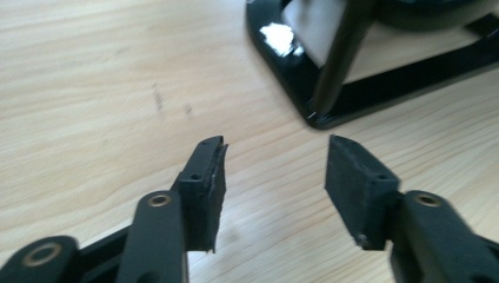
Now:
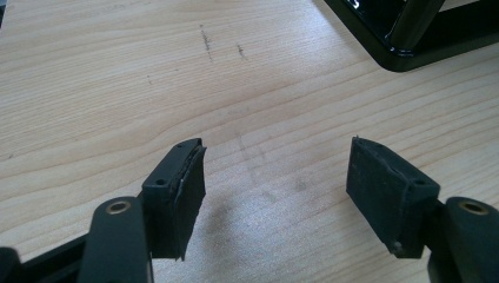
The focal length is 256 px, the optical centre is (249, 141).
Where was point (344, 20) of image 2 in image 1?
[276, 83]
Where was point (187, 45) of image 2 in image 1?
[141, 104]
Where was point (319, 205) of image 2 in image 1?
[248, 254]
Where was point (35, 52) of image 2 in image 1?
out of view
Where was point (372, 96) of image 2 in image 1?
[296, 154]
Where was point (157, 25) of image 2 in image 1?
[113, 83]
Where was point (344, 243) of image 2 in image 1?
out of view
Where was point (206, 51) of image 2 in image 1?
[158, 111]
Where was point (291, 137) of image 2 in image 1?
[228, 193]
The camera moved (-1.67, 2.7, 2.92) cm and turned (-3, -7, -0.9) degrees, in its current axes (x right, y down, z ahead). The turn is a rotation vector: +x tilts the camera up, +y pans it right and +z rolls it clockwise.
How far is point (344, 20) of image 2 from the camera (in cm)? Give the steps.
Match in image 1: (276, 83)
Lens distortion: small
Without the rotation = (276, 83) rotated by (3, 7, 0.9) degrees = (310, 68)
Disparity in y = 68 − 20 = 48 px
Pixels from centre = 68 − 141 = -73 px
Depth = (focal length × move down − pixels from centre × move ahead) ÷ disparity = (256 × 2.7 − (-73) × 2.92) ÷ 48 = (691.2 − (-213.16)) ÷ 48 = 904.36 ÷ 48 = 18.8 cm
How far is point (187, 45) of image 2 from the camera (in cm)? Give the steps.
Match in image 1: (141, 104)
Lens distortion: small
Without the rotation = (141, 104) rotated by (3, 7, 0.9) degrees = (176, 91)
Disparity in y = 91 − 45 = 46 px
Pixels from centre = 91 − 141 = -50 px
Depth = (focal length × move down − pixels from centre × move ahead) ÷ disparity = (256 × 2.7 − (-50) × 2.92) ÷ 46 = (691.2 − (-146)) ÷ 46 = 837.2 ÷ 46 = 18.2 cm
